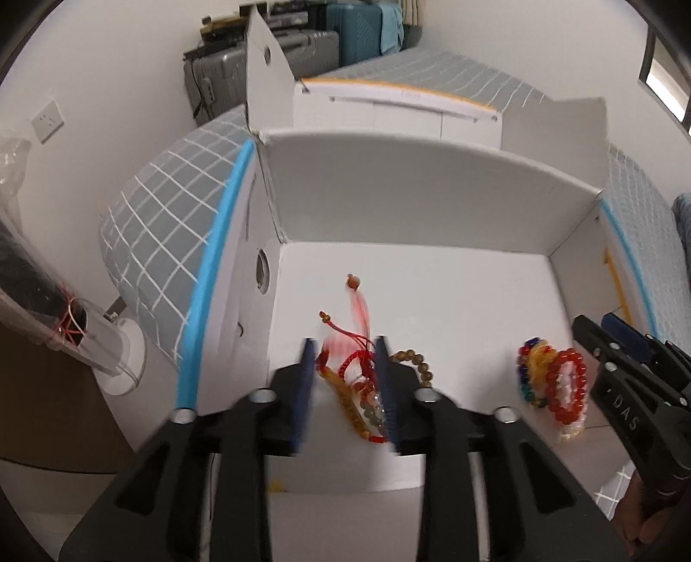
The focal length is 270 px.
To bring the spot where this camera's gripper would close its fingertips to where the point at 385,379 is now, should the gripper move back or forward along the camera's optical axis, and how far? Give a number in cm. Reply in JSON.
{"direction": "back", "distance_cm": 3.9}

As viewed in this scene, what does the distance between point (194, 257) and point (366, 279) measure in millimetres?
175

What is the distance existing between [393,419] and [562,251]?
0.311m

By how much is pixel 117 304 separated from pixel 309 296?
100.1cm

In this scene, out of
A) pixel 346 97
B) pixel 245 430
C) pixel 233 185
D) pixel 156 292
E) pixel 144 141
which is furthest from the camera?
pixel 144 141

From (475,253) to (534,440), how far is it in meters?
0.239

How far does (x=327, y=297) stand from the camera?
22.8 cm

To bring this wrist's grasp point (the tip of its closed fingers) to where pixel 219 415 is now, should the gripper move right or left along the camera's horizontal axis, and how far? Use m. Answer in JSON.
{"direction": "left", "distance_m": 0.041}

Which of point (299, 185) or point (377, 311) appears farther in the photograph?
point (377, 311)

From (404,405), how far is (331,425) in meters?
0.124

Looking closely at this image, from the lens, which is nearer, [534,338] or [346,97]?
[534,338]

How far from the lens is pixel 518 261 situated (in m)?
0.258

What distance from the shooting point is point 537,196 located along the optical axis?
187 millimetres

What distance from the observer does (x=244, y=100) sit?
51.7 centimetres

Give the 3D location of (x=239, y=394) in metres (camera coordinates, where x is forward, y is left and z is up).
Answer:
(0.129, 0.057, -0.061)

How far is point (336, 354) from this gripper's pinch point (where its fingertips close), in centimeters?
7.7

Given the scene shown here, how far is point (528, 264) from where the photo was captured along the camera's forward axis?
25.7 centimetres

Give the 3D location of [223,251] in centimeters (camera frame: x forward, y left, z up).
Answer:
(11.3, 5.5, 1.5)

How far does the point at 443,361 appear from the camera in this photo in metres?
0.205

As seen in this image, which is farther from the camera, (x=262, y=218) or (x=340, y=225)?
(x=340, y=225)

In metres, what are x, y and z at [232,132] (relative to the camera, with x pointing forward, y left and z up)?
(0.359, 0.183, 0.250)

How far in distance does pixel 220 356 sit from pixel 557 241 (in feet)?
1.135

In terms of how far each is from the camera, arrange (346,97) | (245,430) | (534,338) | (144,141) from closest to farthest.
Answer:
(245,430), (534,338), (346,97), (144,141)

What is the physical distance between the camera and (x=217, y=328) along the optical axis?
105mm

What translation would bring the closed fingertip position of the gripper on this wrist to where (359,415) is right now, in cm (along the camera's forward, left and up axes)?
(5.0, -1.3, -6.2)

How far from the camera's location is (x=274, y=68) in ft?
0.614

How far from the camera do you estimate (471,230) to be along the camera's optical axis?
235 mm
